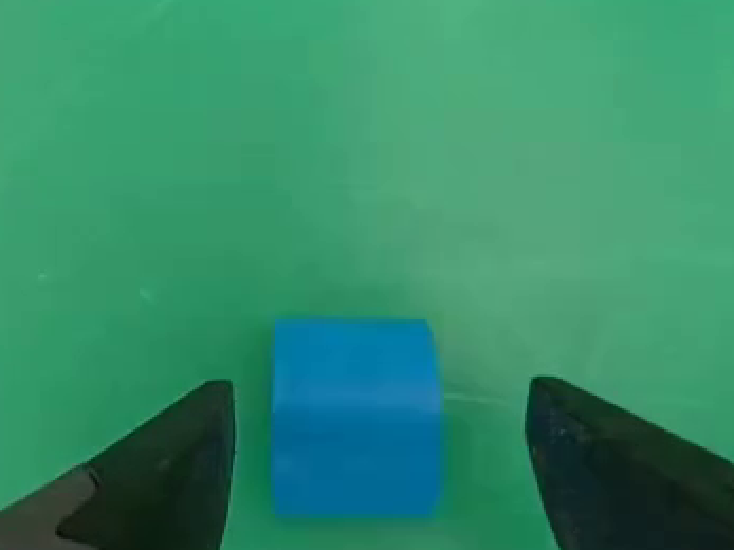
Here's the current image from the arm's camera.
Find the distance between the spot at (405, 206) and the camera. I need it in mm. 153
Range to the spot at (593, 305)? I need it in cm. 15.2
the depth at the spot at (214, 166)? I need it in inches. 6.0
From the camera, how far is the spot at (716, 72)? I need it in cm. 16.0
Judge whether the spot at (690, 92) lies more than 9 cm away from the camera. yep
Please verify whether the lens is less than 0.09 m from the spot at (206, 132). nope
